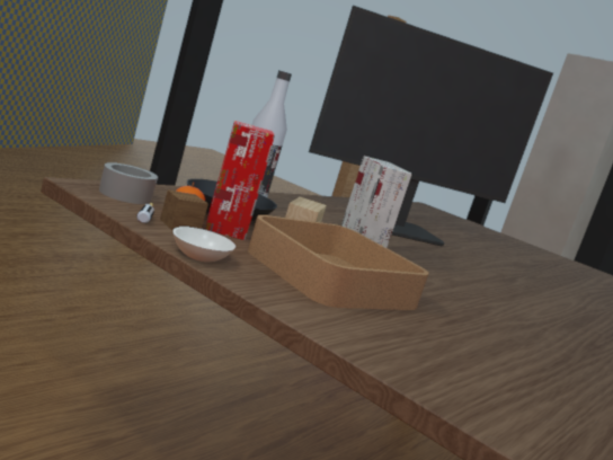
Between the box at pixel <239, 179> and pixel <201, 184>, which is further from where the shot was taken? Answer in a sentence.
Given pixel <201, 184> and the box at pixel <239, 179>, the farther one from the lens is pixel <201, 184>.
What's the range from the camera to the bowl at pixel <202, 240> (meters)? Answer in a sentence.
The image puts the bowl at pixel <202, 240> at a depth of 1.00 metres.
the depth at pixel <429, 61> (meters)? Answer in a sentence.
Relative to the camera, pixel <429, 61> sits at a depth of 1.57 metres.
